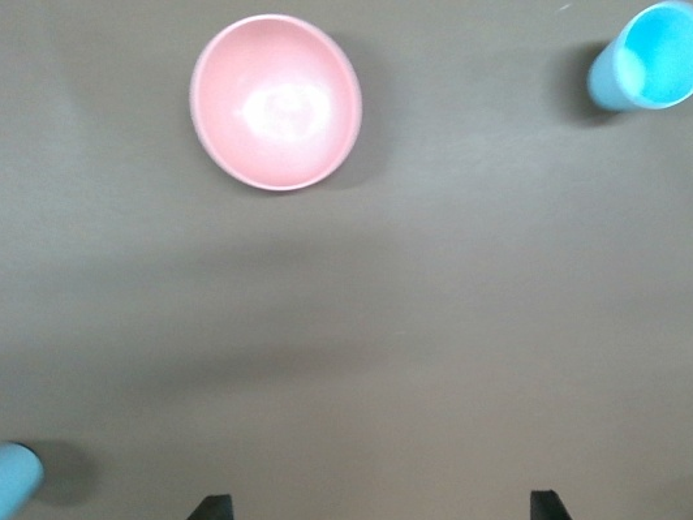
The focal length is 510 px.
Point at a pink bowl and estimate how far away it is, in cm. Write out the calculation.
Location: (276, 98)
Endpoints: (190, 102), (361, 102)
Size in pixels = 361 - 190 = 171 px
Real size ≈ 13.6 cm
Depth = focal length · real size / size in pixels = 510 · 13.6 / 171 = 40.6 cm
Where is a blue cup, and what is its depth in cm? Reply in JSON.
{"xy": [655, 64], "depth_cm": 45.0}
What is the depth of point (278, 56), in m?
0.424
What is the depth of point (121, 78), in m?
0.443
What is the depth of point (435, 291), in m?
0.506
